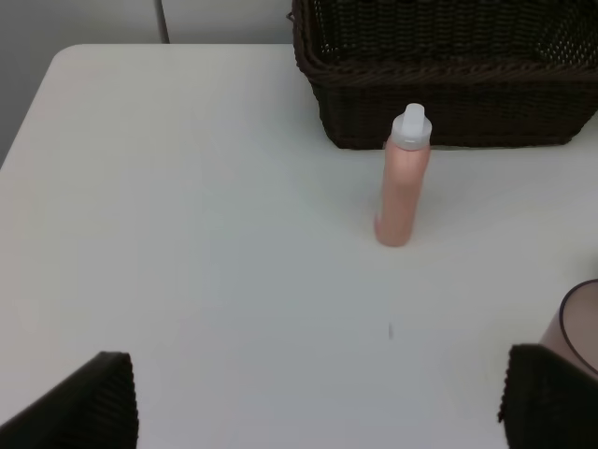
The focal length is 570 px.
The pink bottle at (407, 145) is approximately 2.7 cm in width.
Of the two, the dark brown basket and the pink bottle at (407, 145), the one nearest the camera is the pink bottle.
The mauve cup sits 32.4 cm from the camera.
